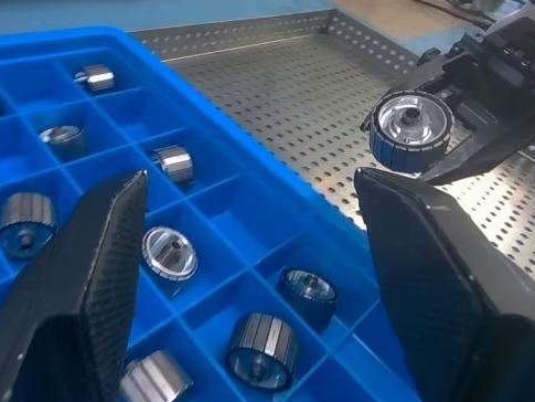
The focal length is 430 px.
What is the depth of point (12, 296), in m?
0.063
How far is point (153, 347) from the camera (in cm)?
19.9
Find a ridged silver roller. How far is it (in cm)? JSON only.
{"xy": [29, 214], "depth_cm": 23.0}
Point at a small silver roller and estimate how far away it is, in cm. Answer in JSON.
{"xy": [97, 78], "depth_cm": 34.6}
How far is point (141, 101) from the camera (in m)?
0.348
